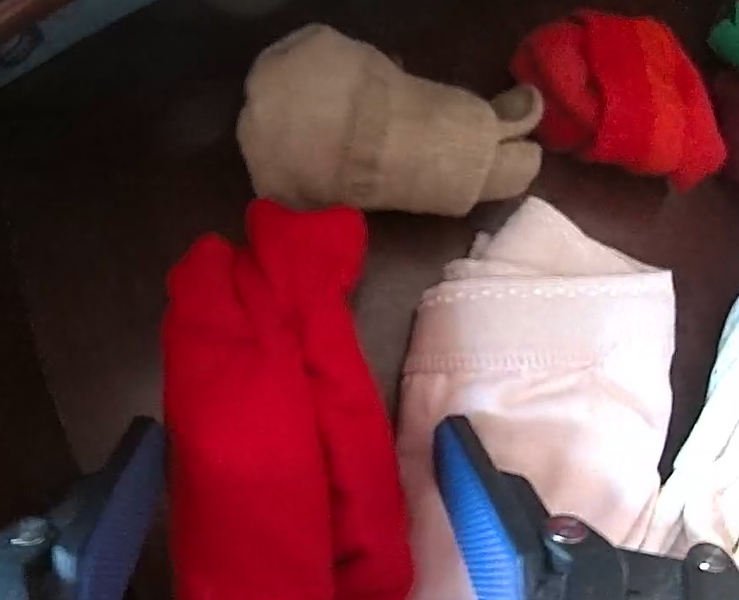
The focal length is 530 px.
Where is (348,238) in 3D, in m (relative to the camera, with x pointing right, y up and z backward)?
(-0.004, 0.013, -0.112)

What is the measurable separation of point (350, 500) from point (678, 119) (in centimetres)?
13.1

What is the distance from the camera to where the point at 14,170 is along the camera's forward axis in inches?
5.91

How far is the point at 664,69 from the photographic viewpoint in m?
0.125

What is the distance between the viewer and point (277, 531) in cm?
9.1

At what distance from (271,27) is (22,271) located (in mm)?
117

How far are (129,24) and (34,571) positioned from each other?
7.14 inches

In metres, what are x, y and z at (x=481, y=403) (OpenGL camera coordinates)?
(0.026, -0.024, -0.117)

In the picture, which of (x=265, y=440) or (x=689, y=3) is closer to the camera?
(x=265, y=440)

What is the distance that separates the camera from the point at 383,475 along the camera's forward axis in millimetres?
104

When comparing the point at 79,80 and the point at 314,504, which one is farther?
the point at 79,80

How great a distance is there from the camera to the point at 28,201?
0.148 meters

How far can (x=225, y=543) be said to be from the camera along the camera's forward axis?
0.293 feet

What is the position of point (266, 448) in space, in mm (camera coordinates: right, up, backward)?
(-19, -28, -96)

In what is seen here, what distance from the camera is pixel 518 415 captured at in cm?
11.5

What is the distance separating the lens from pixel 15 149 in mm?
152

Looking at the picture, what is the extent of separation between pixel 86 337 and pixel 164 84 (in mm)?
87

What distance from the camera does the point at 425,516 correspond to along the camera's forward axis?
11.5 centimetres

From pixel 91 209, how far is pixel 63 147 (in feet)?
0.095

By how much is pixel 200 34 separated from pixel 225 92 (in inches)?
1.16

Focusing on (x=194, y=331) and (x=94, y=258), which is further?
(x=94, y=258)
